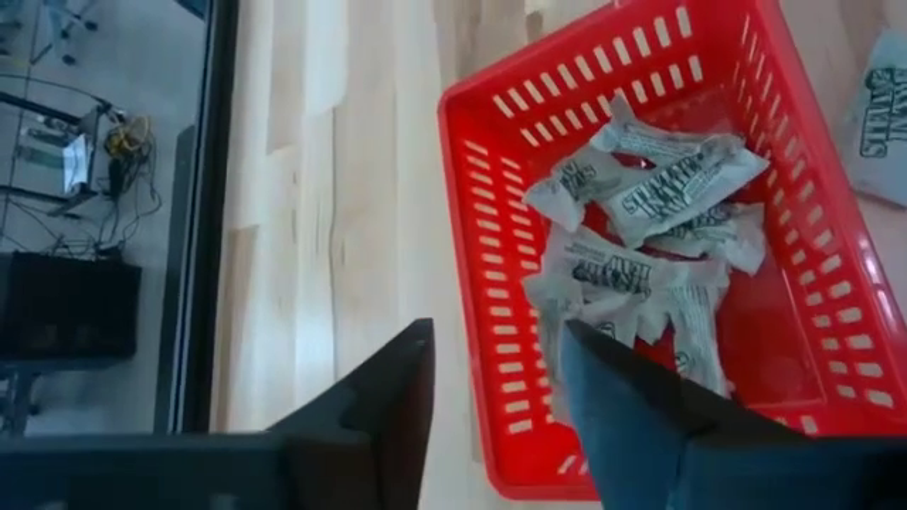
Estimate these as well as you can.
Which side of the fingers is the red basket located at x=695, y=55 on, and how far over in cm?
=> right by 7.5
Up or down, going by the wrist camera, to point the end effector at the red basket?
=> up
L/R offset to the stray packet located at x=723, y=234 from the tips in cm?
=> right by 8.4
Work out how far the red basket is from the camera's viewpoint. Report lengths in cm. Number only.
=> 16.4
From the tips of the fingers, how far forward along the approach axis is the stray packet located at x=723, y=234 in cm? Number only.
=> 6.0
